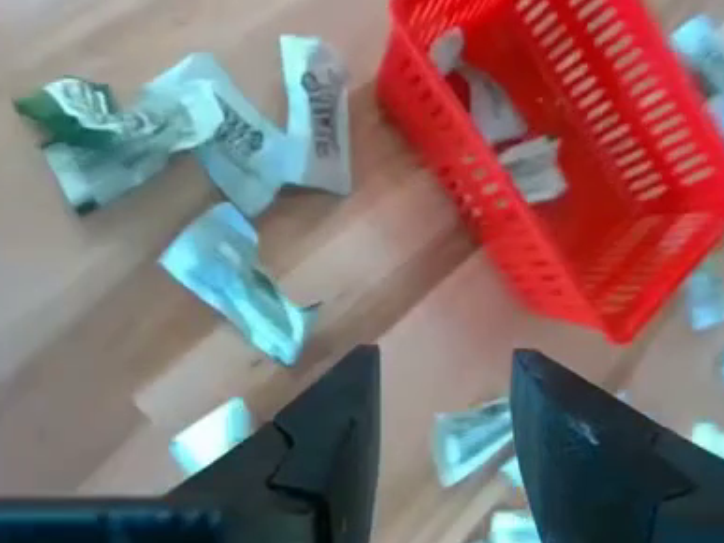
The image puts the spot at 296,79 at a depth of 243 mm.
The segment joining the spot at 4,105 and the spot at 296,79 has a length of 103 mm.
The camera sees the spot at 678,459 at a depth of 64 mm.
